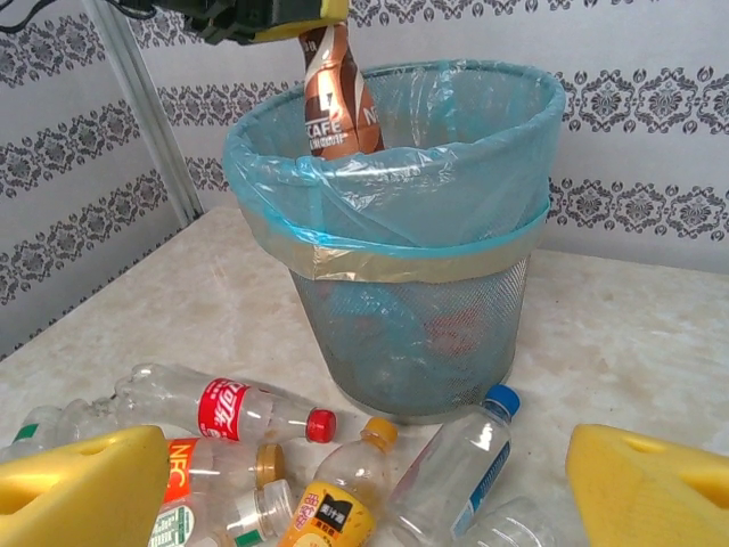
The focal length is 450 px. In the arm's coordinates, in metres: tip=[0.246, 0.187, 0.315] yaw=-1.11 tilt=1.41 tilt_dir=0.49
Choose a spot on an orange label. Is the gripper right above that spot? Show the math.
Orange label: pixel (330, 517)
Spot straight below the gripper: below the picture
Offset right in the picture ~ -0.064 m
Offset up in the picture ~ 0.110 m
Picture right, in the arm's axes = (cos(yaw), sin(yaw)) = (cos(-1.11), sin(-1.11)) = (0.445, -0.896)
Picture up, in the arm's axes = (-sin(yaw), cos(yaw)) = (0.896, 0.445)
Move = offset right * picture right + offset up * picture up = -0.064 * (0.445, -0.896) + 0.110 * (0.896, 0.445) = (0.070, 0.106) m
Goal = tip + move = (0.246, 0.187) + (0.070, 0.106) = (0.316, 0.293) m
Length of the move = sqrt(0.070**2 + 0.106**2) = 0.127 m
Lined up (within 0.02 m)? 0.127 >= 0.02, so no
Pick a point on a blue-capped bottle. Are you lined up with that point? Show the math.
Blue-capped bottle: pixel (439, 495)
Spot straight below the gripper: below the picture
Offset right in the picture ~ 0.016 m
Offset up in the picture ~ 0.134 m
Picture right, in the arm's axes = (cos(yaw), sin(yaw)) = (cos(-1.11), sin(-1.11)) = (0.445, -0.896)
Picture up, in the arm's axes = (-sin(yaw), cos(yaw)) = (0.896, 0.445)
Move = offset right * picture right + offset up * picture up = 0.016 * (0.445, -0.896) + 0.134 * (0.896, 0.445) = (0.127, 0.045) m
Goal = tip + move = (0.246, 0.187) + (0.127, 0.045) = (0.373, 0.232) m
Length of the move = sqrt(0.127**2 + 0.045**2) = 0.135 m
Lined up (within 0.02 m)? 0.135 >= 0.02, so no
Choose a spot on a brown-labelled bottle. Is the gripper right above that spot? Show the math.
Brown-labelled bottle: pixel (340, 113)
Spot straight below the gripper: below the picture
Offset right in the picture ~ -0.019 m
Offset up in the picture ~ 0.285 m
Picture right, in the arm's axes = (cos(yaw), sin(yaw)) = (cos(-1.11), sin(-1.11)) = (0.445, -0.896)
Picture up, in the arm's axes = (-sin(yaw), cos(yaw)) = (0.896, 0.445)
Move = offset right * picture right + offset up * picture up = -0.019 * (0.445, -0.896) + 0.285 * (0.896, 0.445) = (0.247, 0.144) m
Goal = tip + move = (0.246, 0.187) + (0.247, 0.144) = (0.493, 0.331) m
Length of the move = sqrt(0.247**2 + 0.144**2) = 0.286 m
Lined up (within 0.02 m)? 0.286 >= 0.02, so no
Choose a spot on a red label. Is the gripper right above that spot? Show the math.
Red label: pixel (221, 401)
Spot straight below the gripper: below the picture
Offset right in the picture ~ -0.176 m
Offset up in the picture ~ 0.224 m
Picture right, in the arm's axes = (cos(yaw), sin(yaw)) = (cos(-1.11), sin(-1.11)) = (0.445, -0.896)
Picture up, in the arm's axes = (-sin(yaw), cos(yaw)) = (0.896, 0.445)
Move = offset right * picture right + offset up * picture up = -0.176 * (0.445, -0.896) + 0.224 * (0.896, 0.445) = (0.122, 0.257) m
Goal = tip + move = (0.246, 0.187) + (0.122, 0.257) = (0.368, 0.444) m
Length of the move = sqrt(0.122**2 + 0.257**2) = 0.284 m
Lined up (within 0.02 m)? 0.284 >= 0.02, so no
